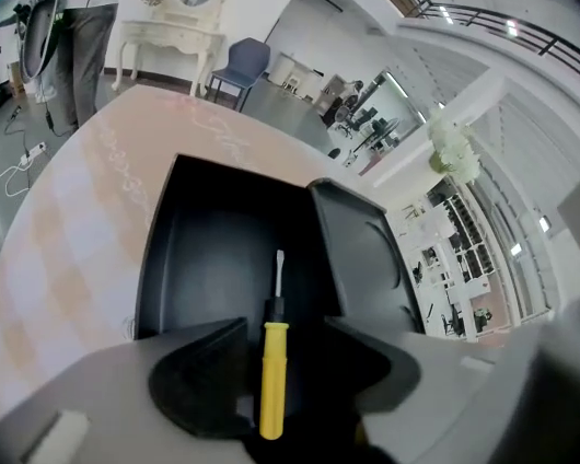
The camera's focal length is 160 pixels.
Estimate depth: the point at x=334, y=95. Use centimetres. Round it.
About 385 cm.
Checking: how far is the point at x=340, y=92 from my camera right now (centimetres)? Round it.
About 361 cm.
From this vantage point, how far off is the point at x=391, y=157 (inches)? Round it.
About 66 in.
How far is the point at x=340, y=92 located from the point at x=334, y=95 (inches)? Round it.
About 11 in.
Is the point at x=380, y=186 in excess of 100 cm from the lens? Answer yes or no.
Yes.
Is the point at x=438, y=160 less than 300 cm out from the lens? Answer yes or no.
Yes.
